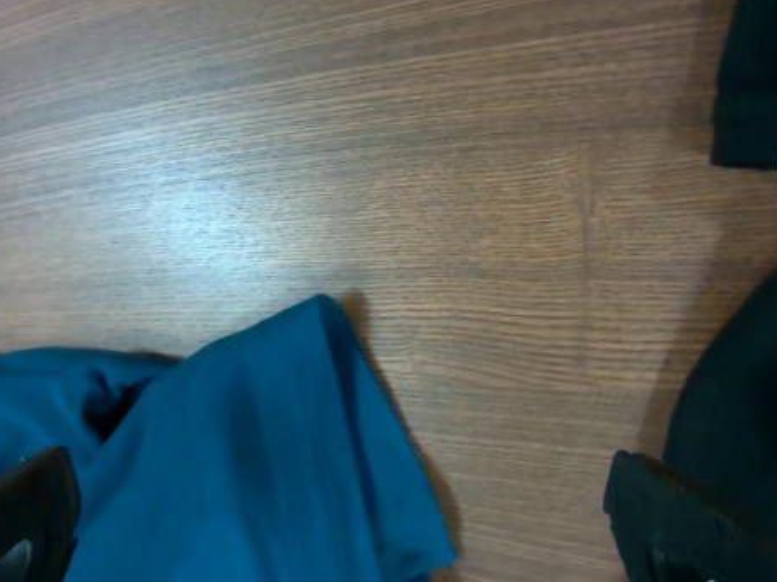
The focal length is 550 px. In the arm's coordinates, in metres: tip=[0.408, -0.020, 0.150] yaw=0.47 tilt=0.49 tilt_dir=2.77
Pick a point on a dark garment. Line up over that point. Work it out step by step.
Dark garment: pixel (251, 473)
Going straight down, the gripper lands at: (476, 330)
Offset right in the image ≈ -0.101 m
Offset up in the image ≈ -0.072 m
Image right, in the arm's axes = (cos(yaw), sin(yaw)) = (cos(0.47), sin(0.47)) = (0.892, 0.453)
Image up, in the arm's axes = (-sin(yaw), cos(yaw)) = (-0.453, 0.892)
Move = offset right × image right + offset up × image up = -0.101 × (0.892, 0.453) + (-0.072) × (-0.453, 0.892) = (-0.057, -0.110) m
New position = tip + move = (0.408, -0.020) + (-0.057, -0.110) = (0.351, -0.130) m
Distance to move = √((-0.057)² + (-0.110)²) = 0.124 m
Lined up before moving (within 0.02 m)? 0.124 ≥ 0.02, so no
